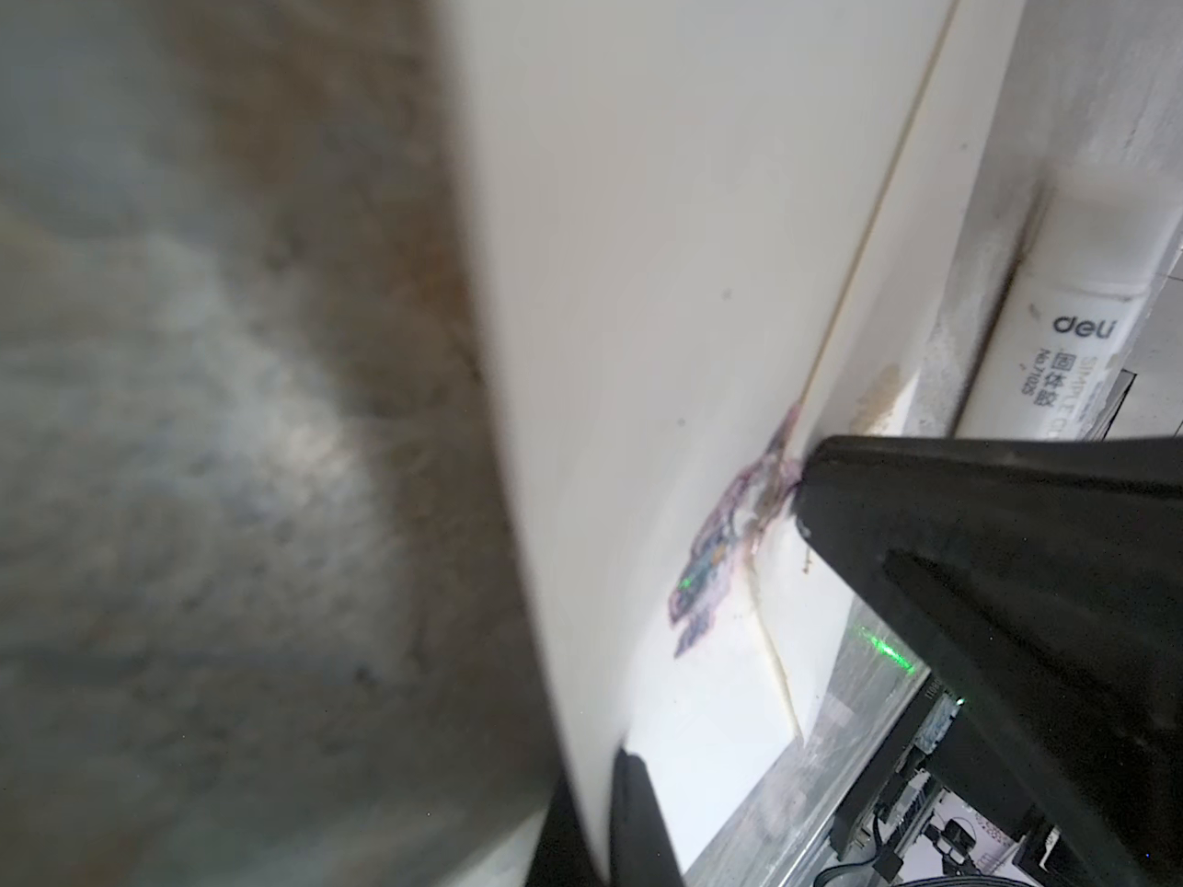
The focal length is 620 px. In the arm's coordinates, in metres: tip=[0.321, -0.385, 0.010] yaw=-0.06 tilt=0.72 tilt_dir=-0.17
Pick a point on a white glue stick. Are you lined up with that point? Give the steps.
White glue stick: pixel (1080, 288)
Going straight down, the gripper lands at: (576, 771)
Error right in the picture ≈ 0.151 m
Error up in the picture ≈ 0.041 m
Picture right, in the arm's axes = (cos(yaw), sin(yaw)) = (cos(-0.06), sin(-0.06)) = (0.998, -0.060)
Picture up, in the arm's axes = (-sin(yaw), cos(yaw)) = (0.060, 0.998)
Move = error right · picture right + error up · picture up = 0.151 · (0.998, -0.060) + 0.041 · (0.060, 0.998) = (0.153, 0.032) m
New position = tip + move = (0.321, -0.385) + (0.153, 0.032) = (0.474, -0.353) m
Distance to move = √(0.153² + 0.032²) = 0.156 m
Lined up (within 0.02 m)? 0.156 ≥ 0.02, so no
